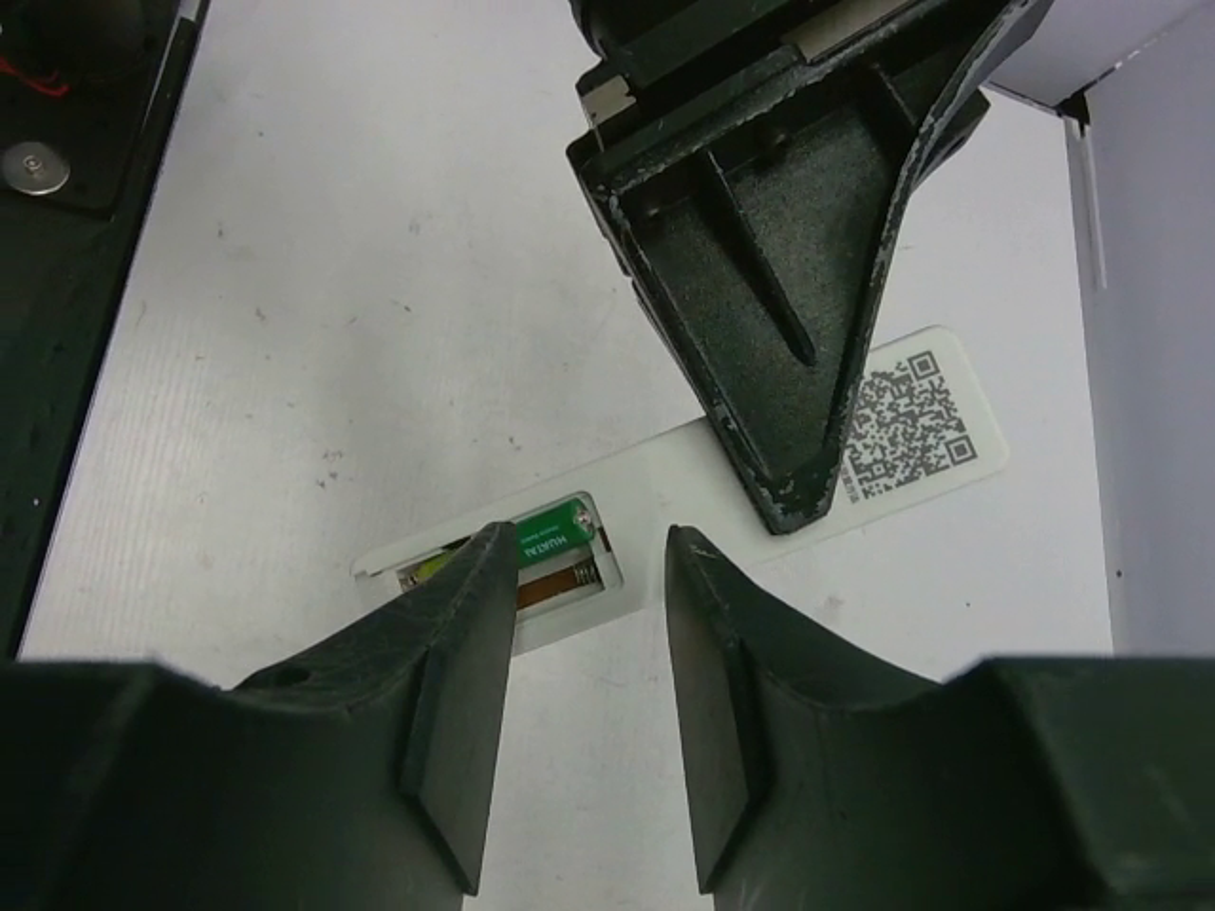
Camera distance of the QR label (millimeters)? 158 millimeters.
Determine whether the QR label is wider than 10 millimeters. Yes.
